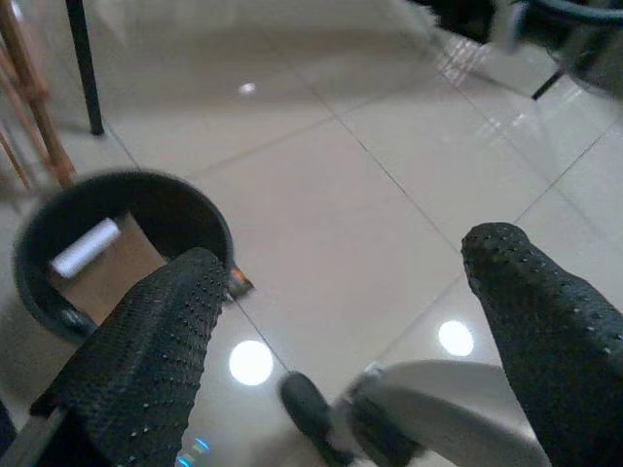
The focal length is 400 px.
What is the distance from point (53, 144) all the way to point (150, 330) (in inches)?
27.82

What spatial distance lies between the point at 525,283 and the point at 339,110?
1058mm

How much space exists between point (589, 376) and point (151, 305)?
0.074m

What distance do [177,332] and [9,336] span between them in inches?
29.00

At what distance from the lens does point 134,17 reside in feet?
3.262

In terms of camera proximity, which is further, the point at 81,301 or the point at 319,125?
the point at 319,125

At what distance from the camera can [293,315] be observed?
2.566ft

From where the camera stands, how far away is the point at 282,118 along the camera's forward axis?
999mm

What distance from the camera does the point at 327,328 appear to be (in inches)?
31.13

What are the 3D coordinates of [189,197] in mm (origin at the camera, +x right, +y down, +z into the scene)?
(-181, -52, 576)

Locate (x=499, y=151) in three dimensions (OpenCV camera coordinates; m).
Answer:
(0.582, -0.256, 1.220)

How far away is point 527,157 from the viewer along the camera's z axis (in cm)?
125.5

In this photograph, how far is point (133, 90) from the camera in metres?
0.905

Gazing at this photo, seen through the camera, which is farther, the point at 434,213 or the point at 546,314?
the point at 434,213

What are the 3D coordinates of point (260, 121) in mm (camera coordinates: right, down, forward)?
(-131, -278, 975)

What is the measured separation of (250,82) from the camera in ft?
3.347

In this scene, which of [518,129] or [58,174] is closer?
[58,174]

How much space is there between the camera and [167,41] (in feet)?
3.262

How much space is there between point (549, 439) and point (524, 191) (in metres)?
1.260

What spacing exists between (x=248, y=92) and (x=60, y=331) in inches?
28.59

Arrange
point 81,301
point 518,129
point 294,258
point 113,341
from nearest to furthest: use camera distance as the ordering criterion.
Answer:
point 113,341
point 81,301
point 294,258
point 518,129

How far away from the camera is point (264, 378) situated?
0.719m

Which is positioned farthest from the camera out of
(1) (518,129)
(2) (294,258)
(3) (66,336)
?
(1) (518,129)
